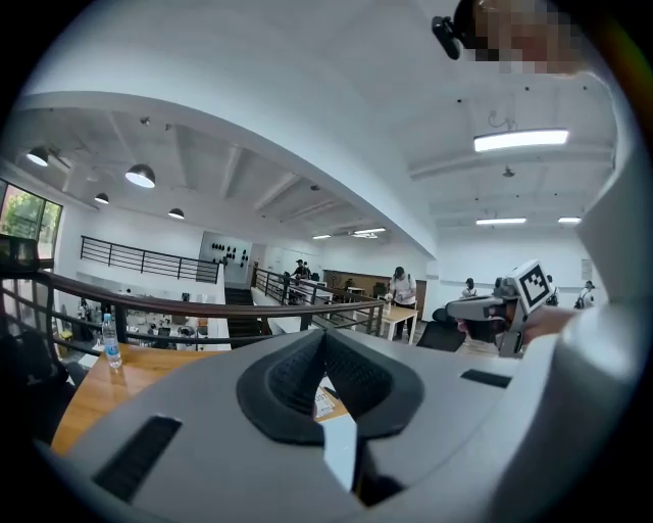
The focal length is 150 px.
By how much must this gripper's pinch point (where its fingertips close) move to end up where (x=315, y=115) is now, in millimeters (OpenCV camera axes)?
(-86, -1423, 1071)

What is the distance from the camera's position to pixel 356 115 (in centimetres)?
160.5

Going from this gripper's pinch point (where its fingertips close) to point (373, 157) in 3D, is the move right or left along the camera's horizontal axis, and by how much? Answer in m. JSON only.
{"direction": "right", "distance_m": 0.685}

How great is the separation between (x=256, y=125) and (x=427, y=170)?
3157 mm

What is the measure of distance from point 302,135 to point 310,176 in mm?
367

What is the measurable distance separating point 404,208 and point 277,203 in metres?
4.519

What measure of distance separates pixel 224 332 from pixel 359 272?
5378 mm

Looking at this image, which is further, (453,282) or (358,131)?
(453,282)

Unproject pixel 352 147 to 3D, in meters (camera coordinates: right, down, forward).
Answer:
(0.331, -1.266, 1.546)

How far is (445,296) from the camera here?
425.0 cm

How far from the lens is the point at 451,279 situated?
4166 millimetres

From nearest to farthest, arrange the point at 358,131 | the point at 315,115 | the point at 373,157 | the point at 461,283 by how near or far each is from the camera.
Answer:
the point at 315,115
the point at 358,131
the point at 373,157
the point at 461,283

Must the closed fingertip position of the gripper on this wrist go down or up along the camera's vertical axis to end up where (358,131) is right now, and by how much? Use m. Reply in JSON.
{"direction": "up", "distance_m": 1.681}

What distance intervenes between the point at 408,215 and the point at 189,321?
293.82 inches

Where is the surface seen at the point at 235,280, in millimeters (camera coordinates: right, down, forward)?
(-4151, 1098, 6584)

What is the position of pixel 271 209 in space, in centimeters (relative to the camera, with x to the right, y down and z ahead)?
(-217.1, -196.9, 609.9)

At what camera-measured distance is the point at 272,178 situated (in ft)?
13.086

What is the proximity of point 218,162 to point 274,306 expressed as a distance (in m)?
4.338

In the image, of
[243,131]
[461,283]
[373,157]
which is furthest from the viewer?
[461,283]

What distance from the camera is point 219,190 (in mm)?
4674

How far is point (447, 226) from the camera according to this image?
4282 mm

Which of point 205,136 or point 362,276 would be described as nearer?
point 205,136

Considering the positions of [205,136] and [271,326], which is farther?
[271,326]

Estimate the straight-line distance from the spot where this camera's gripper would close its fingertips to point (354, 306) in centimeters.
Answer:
161.2

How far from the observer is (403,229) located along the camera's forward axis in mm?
2401

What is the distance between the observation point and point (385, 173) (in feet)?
6.793

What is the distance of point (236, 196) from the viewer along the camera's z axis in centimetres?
524.5
